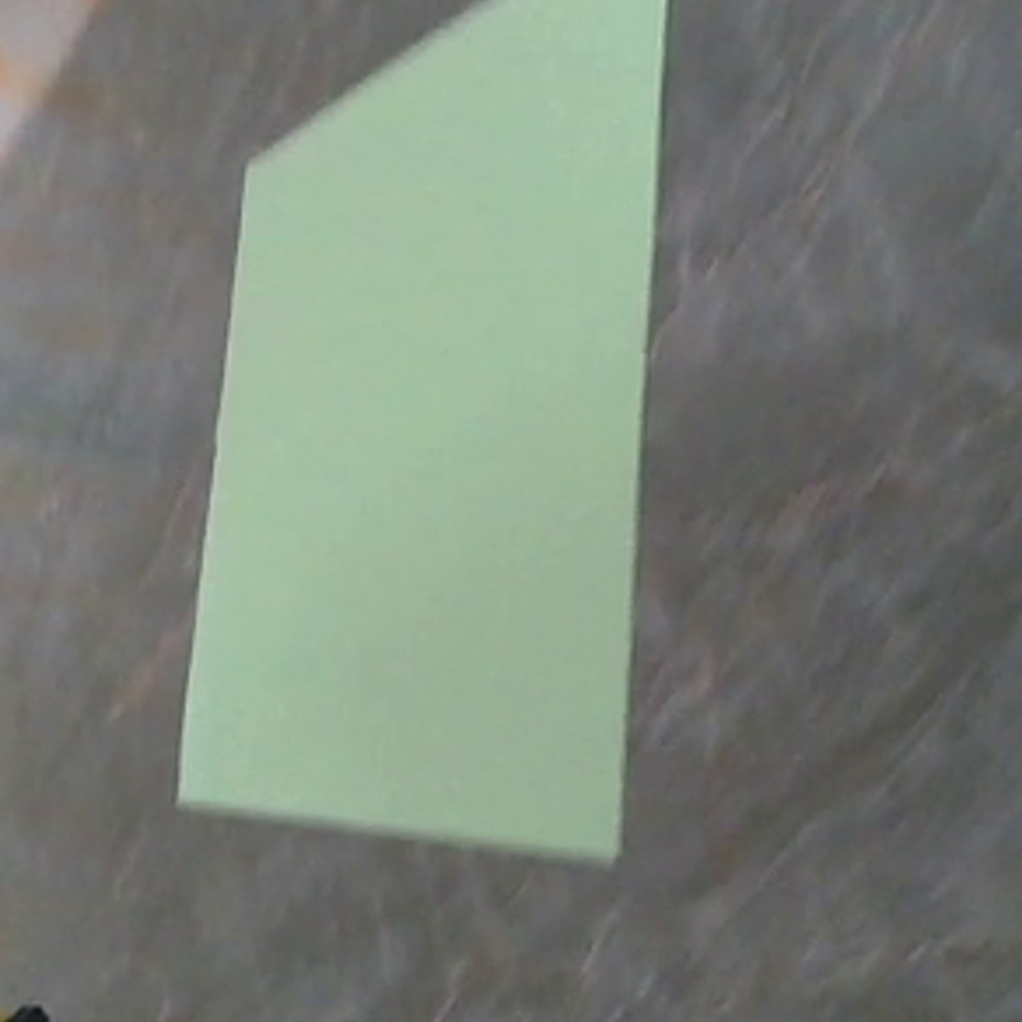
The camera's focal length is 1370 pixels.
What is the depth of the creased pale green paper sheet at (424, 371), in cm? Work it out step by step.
Real span: about 18.9 cm
Edge pixels: (398, 831), (444, 34)
Apparent span = sqrt((444 - 398)^2 + (831 - 34)^2) = 798 px
Distance = focal length * real span / apparent span = 1370 * 18.9 / 798 = 32.4 cm
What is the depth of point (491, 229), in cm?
30.0
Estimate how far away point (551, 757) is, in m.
0.257
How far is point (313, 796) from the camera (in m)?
0.326
